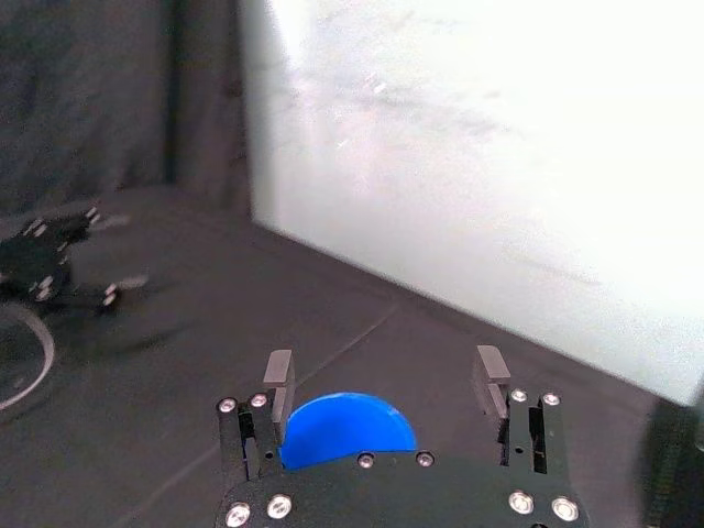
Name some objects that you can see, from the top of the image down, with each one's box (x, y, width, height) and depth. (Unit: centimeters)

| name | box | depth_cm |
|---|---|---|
| whiteboard | [242, 0, 462, 403] | 63.4 |
| blue round object | [280, 393, 136, 77] | 23.4 |

